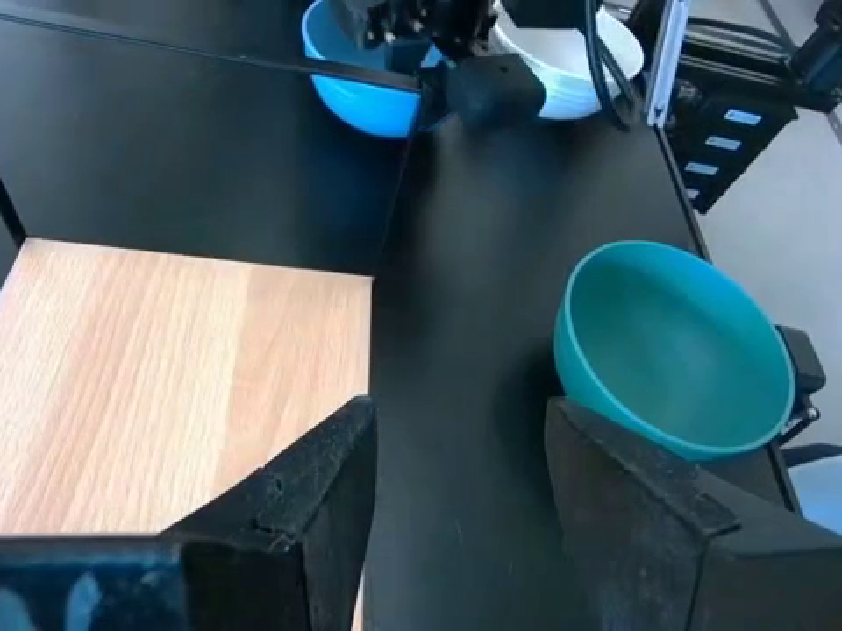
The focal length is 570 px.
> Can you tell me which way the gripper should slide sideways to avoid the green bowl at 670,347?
left
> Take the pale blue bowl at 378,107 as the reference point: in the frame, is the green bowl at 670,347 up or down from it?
down
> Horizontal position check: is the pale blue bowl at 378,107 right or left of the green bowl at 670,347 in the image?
left
